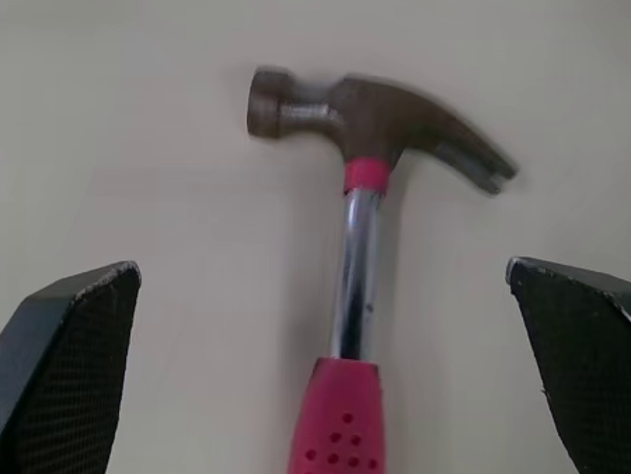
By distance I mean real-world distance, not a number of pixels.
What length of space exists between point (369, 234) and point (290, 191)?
0.04 meters

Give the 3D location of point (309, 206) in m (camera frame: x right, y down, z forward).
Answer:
(-0.002, -0.010, 0.186)

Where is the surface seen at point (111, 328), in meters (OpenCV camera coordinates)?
(-0.032, 0.014, 0.084)

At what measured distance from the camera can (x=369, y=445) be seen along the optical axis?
5.55 inches

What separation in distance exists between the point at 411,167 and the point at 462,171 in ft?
0.06

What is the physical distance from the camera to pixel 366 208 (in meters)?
0.17

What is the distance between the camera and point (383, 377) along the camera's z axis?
0.16m

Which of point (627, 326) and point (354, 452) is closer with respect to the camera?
point (627, 326)

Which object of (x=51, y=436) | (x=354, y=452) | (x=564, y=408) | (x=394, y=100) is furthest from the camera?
(x=394, y=100)

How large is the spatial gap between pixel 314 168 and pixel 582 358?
4.86 inches

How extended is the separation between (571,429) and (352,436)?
0.07 m

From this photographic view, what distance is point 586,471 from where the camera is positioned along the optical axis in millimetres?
81

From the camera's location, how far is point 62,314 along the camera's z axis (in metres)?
0.07

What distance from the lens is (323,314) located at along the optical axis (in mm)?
172

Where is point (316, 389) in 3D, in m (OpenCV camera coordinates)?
(0.000, 0.041, 0.147)

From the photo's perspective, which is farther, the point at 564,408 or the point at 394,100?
the point at 394,100

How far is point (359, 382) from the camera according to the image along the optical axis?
14.6cm

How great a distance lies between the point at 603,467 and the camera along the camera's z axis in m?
0.08

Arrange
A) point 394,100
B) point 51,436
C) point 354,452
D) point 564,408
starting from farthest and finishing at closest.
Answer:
1. point 394,100
2. point 354,452
3. point 564,408
4. point 51,436

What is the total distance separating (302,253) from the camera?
18.0 cm

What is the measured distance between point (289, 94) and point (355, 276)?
0.219ft

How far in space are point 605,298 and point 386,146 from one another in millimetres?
107

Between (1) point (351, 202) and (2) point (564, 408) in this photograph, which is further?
(1) point (351, 202)
